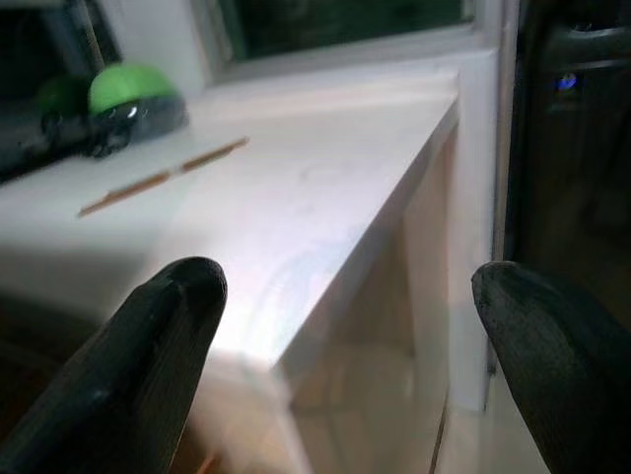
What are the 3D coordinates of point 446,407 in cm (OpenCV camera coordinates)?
(29.2, 38.2, 90.3)

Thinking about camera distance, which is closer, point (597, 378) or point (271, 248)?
point (597, 378)

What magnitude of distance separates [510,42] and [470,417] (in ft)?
2.474

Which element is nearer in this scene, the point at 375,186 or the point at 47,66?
the point at 375,186

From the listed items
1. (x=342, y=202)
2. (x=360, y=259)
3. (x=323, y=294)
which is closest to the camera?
(x=323, y=294)

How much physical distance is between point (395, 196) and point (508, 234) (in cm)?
55.8

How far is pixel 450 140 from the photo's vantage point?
617 mm

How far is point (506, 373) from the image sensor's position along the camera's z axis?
87 mm

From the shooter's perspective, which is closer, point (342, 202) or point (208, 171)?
point (342, 202)

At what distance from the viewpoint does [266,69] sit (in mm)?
770

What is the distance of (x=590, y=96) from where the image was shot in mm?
640

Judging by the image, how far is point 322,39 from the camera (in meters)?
0.742

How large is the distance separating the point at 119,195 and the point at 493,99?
0.523m

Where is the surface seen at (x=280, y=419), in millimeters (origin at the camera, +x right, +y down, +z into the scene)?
(-23, 114, 252)

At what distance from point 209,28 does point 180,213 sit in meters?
0.519

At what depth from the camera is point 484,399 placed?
882 mm

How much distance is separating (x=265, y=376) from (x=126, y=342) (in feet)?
0.542

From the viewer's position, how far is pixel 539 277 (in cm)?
8.3

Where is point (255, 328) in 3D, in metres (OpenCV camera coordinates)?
(-0.035, 0.052, 0.230)

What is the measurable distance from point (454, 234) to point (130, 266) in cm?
53.9

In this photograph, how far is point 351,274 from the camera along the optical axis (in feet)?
0.935

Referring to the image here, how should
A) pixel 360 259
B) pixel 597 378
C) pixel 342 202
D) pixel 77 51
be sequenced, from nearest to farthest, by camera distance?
pixel 597 378, pixel 360 259, pixel 342 202, pixel 77 51

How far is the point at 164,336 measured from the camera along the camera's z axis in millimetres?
68
